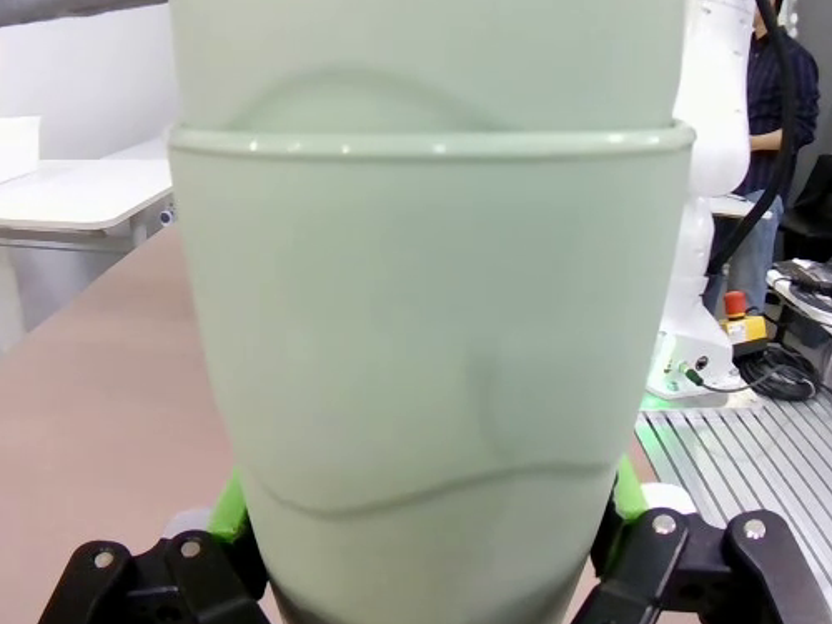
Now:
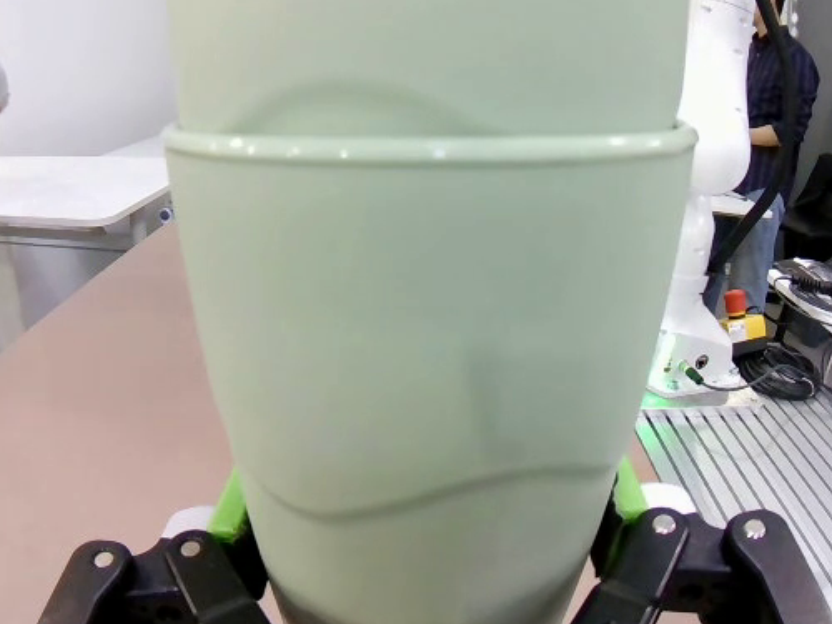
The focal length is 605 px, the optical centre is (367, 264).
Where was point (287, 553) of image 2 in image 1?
[287, 552]
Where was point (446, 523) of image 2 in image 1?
[440, 524]
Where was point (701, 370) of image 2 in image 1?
[701, 371]
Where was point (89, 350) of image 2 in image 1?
[89, 353]
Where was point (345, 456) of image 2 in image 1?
[340, 459]
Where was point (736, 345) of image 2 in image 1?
[736, 346]
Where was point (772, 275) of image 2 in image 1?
[772, 276]
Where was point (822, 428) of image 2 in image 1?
[822, 429]
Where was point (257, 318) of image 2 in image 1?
[253, 324]
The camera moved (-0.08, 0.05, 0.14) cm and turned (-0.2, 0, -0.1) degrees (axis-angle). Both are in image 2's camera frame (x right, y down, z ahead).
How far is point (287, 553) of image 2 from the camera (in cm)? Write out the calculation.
In image 1: (287, 552)
Lens distortion: too large to triangulate
Estimated depth ≈ 9.0 cm
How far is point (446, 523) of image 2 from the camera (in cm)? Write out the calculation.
In image 1: (440, 524)
Lens distortion: too large to triangulate
Estimated depth ≈ 7.9 cm
